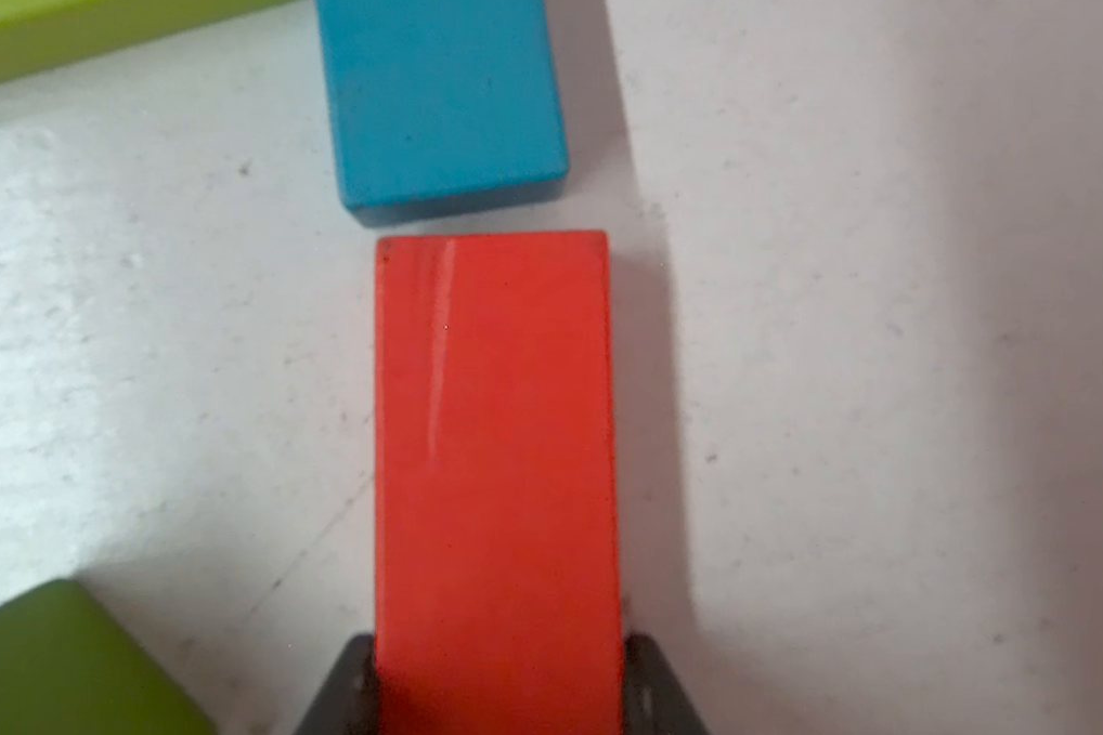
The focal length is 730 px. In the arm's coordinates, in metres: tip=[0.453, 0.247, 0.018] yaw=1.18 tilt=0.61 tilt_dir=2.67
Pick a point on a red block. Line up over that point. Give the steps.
Red block: at (491, 468)
Going straight down, the gripper lands at: (517, 675)
Offset right in the image ≈ -0.004 m
Offset up in the image ≈ 0.025 m
Image right, in the arm's axes = (cos(yaw), sin(yaw)) = (cos(1.18), sin(1.18)) = (0.381, 0.925)
Image up, in the arm's axes = (-sin(yaw), cos(yaw)) = (-0.925, 0.381)
Move = offset right × image right + offset up × image up = -0.004 × (0.381, 0.925) + 0.025 × (-0.925, 0.381) = (-0.025, 0.006) m
Goal = tip + move = (0.453, 0.247) + (-0.025, 0.006) = (0.428, 0.253) m
Length of the move = √((-0.025)² + 0.006²) = 0.026 m
Lined up before moving (within 0.02 m)? 0.026 ≥ 0.02, so no
